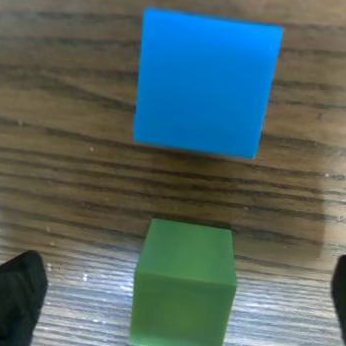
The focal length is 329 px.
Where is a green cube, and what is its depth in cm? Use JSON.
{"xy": [183, 285], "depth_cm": 8.3}
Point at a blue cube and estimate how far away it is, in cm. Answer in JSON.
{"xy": [208, 81], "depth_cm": 6.5}
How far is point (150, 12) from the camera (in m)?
0.06
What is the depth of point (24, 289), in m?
0.09
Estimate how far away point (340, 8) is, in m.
0.08
